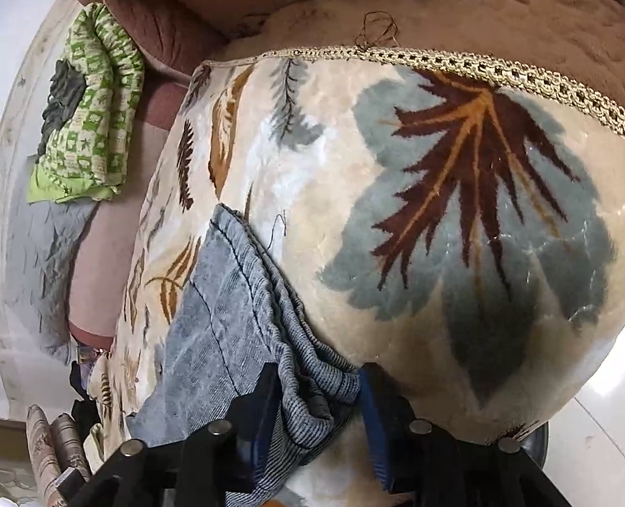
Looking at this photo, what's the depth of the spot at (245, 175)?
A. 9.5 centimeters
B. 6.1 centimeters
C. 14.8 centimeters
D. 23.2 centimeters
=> D. 23.2 centimeters
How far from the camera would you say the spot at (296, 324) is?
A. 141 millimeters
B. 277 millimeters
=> A. 141 millimeters
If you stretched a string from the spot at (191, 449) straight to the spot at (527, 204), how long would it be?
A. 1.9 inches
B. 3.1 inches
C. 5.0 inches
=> C. 5.0 inches
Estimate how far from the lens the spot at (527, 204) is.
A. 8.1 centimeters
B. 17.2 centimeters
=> A. 8.1 centimeters
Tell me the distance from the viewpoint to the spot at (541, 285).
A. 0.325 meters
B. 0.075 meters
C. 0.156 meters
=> B. 0.075 meters
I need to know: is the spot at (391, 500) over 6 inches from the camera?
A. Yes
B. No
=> B. No
